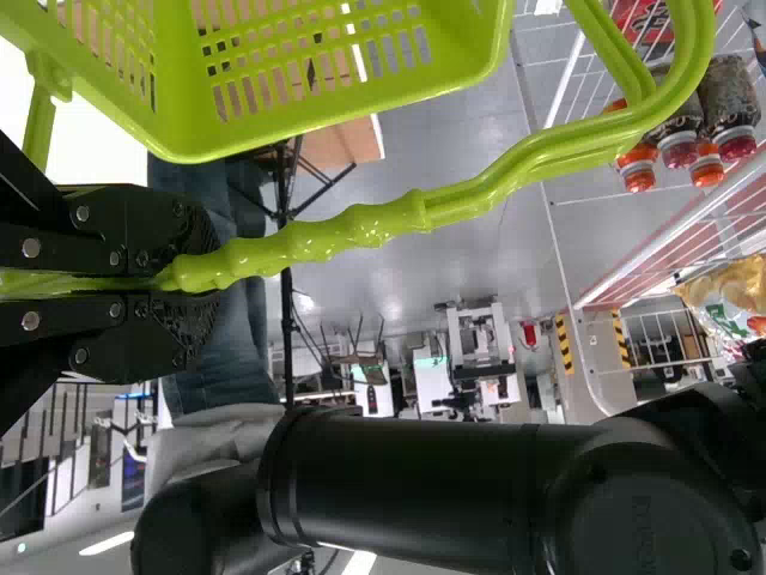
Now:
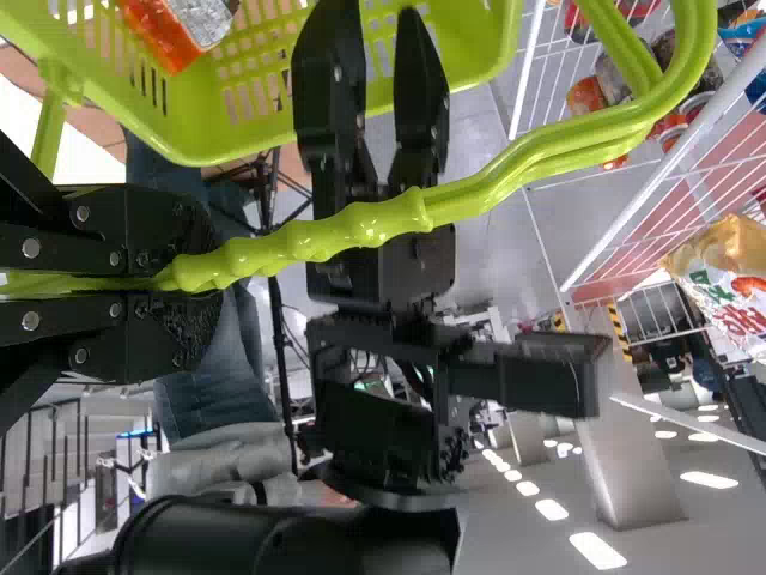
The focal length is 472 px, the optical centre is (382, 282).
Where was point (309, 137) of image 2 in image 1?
moved
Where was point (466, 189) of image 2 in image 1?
moved
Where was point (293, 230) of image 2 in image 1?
moved
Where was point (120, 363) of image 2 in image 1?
on the gripper
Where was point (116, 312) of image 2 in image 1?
on the gripper
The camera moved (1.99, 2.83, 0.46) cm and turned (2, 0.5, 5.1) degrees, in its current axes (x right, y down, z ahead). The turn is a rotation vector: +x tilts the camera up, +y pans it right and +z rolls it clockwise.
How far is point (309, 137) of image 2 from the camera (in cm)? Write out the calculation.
Match in image 1: it moved, so can't triangulate
Depth ≈ 20.2 cm
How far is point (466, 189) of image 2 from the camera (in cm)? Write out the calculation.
Match in image 1: it moved, so can't triangulate
Depth ≈ 15.3 cm
